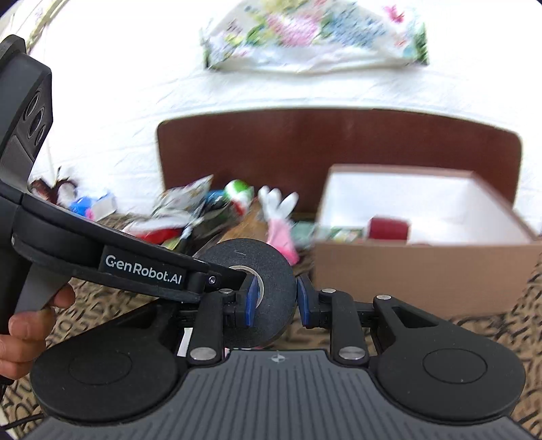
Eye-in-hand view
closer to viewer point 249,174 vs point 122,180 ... point 249,174
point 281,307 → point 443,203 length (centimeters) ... 46.4
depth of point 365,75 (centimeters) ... 42.5
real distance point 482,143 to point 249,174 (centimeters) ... 51.2
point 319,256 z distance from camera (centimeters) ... 26.0
